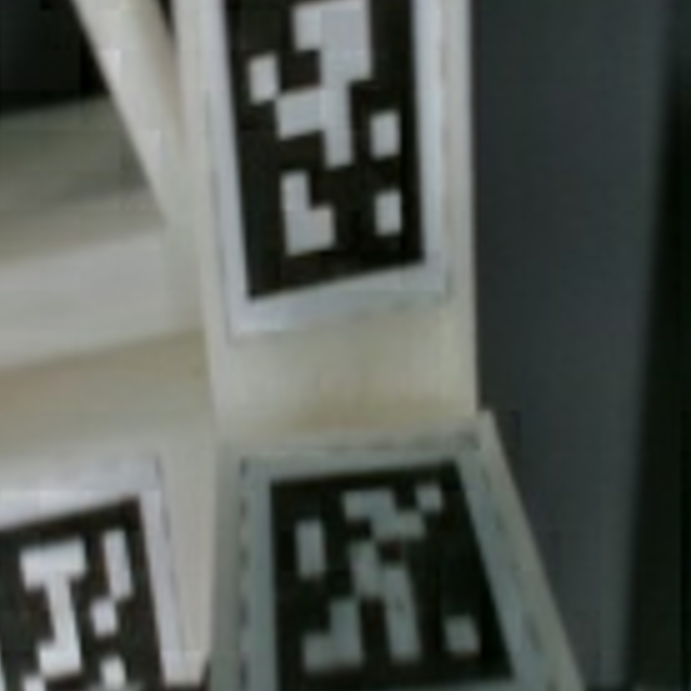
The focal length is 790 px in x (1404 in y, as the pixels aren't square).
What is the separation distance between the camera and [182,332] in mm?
142

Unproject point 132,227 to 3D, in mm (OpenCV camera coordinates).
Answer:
(-38, -12, 140)

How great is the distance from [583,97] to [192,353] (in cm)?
10.1

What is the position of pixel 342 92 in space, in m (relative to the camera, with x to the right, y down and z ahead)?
(0.000, -0.021, 0.116)

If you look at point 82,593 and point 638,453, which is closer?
point 82,593

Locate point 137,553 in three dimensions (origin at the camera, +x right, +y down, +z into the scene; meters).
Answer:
(-0.036, 0.020, 0.137)

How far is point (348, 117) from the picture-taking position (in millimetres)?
117

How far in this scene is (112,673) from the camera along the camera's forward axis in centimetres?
14.2

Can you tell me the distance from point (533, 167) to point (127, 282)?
99 millimetres

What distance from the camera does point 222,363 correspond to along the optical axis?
0.12 meters

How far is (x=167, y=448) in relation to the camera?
0.436ft

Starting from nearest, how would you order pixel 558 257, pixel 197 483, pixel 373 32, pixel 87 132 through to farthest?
1. pixel 373 32
2. pixel 197 483
3. pixel 87 132
4. pixel 558 257

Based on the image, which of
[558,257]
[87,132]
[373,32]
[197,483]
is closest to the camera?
[373,32]

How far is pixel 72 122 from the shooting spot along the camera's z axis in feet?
0.56

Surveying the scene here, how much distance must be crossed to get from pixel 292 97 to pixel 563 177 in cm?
9.6

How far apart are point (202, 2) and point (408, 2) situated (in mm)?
29

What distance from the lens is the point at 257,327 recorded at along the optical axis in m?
0.12

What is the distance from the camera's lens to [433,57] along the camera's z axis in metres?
0.12

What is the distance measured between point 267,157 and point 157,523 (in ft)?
0.14

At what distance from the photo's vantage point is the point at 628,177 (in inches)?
7.53

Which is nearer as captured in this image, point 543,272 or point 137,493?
point 137,493

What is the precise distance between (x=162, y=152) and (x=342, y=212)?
0.04 metres

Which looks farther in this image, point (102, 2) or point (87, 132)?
point (87, 132)
